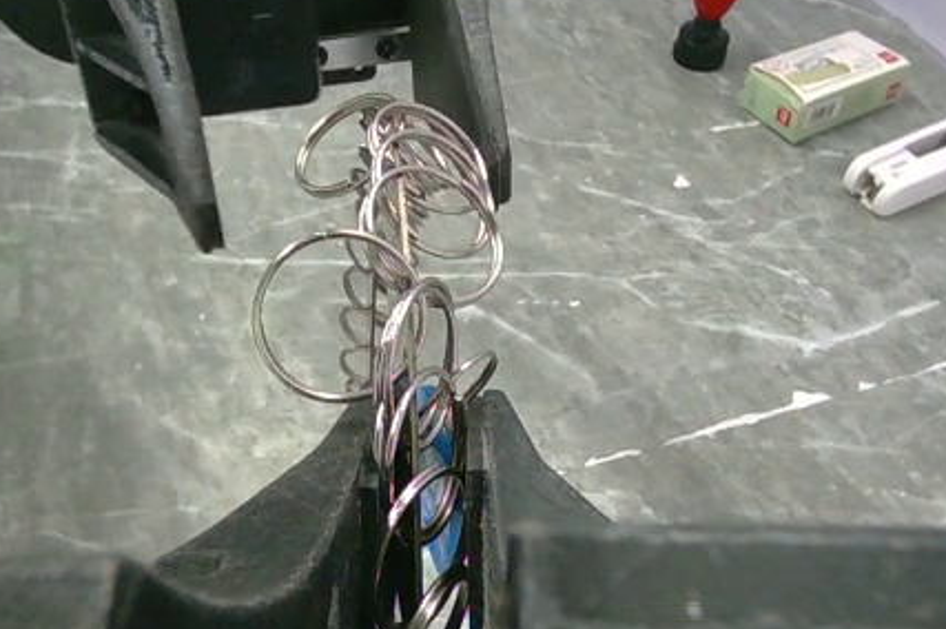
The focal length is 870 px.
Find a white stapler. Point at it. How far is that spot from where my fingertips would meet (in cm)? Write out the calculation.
Where the fingertips would meet: pixel (459, 395), depth ≈ 14.9 cm
White stapler: pixel (931, 160), depth ≈ 56.3 cm
Ahead = object depth - fingertip depth = 56.3 - 14.9 = 41.4 cm
Right of the fingertips ≈ 29.9 cm
Down from the fingertips ≈ -10.6 cm
Straight-line distance = √(ahead² + right² + down²) = √(41.4² + 29.9² + (-10.6)²) = 52.2 cm
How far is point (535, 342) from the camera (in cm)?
48.4
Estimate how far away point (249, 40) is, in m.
0.19
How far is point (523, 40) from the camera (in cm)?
68.5
